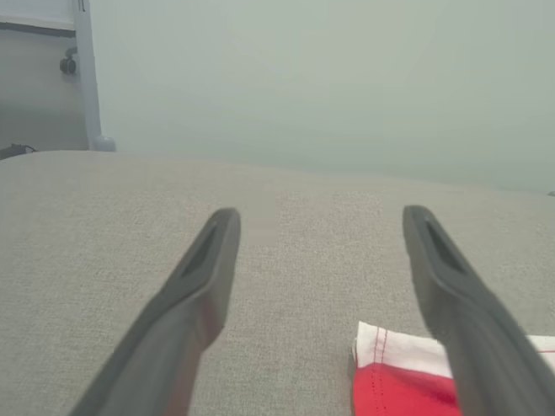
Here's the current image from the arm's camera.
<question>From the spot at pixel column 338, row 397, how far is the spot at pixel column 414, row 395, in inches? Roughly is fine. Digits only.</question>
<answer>2</answer>
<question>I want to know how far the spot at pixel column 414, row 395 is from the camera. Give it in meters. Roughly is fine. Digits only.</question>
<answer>0.24</answer>
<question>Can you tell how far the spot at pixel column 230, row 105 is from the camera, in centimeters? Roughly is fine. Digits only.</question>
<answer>79</answer>
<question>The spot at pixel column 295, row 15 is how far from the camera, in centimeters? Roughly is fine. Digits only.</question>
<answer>70</answer>
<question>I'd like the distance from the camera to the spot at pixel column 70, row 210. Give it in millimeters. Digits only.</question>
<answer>398</answer>
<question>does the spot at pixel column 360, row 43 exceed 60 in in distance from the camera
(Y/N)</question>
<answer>N</answer>
